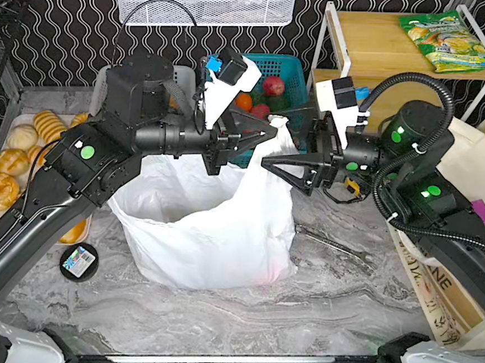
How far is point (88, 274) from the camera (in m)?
0.872
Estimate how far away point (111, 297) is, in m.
0.860
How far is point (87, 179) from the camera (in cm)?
42.9
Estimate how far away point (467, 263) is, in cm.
48.0
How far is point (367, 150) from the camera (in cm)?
56.5
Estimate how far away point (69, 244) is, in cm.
91.6
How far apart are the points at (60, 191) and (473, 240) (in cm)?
47.1
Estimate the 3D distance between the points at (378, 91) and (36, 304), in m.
0.759
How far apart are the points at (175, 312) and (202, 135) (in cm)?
49.4
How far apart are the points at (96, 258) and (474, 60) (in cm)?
85.3
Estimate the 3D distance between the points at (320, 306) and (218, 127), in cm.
55.6
